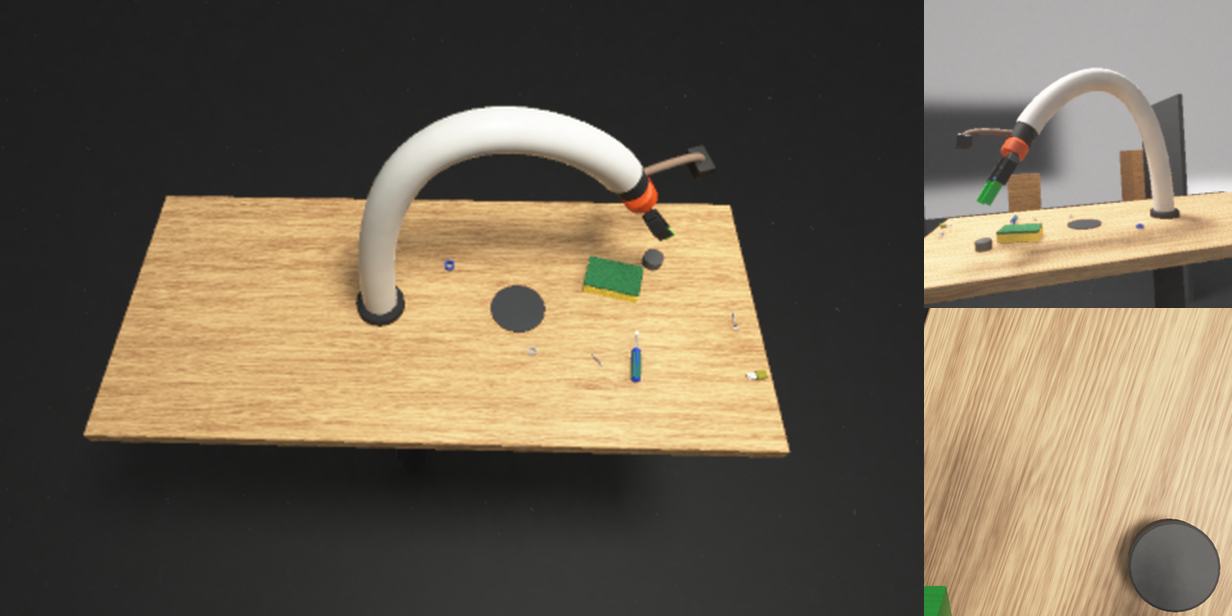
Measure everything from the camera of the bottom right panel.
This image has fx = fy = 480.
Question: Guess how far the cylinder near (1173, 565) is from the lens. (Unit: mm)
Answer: 206 millimeters.

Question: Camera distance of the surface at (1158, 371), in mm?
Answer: 233 millimeters.

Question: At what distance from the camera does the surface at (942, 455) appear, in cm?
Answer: 24.2 centimeters.

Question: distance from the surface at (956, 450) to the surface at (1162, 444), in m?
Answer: 0.102 meters.

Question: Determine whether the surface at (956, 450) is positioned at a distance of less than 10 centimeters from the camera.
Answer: No.

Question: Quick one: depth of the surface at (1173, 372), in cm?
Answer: 23.3 centimeters.

